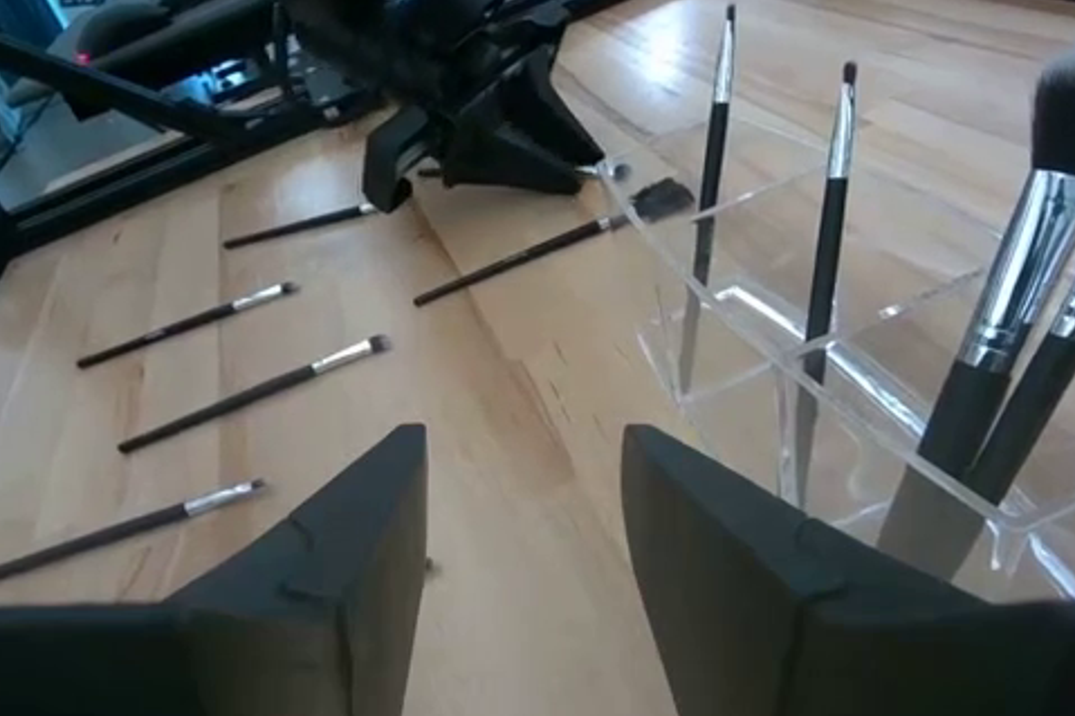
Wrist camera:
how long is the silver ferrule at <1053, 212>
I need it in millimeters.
Maybe 46 millimeters.

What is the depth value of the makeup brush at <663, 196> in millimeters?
Close to 386 millimeters.

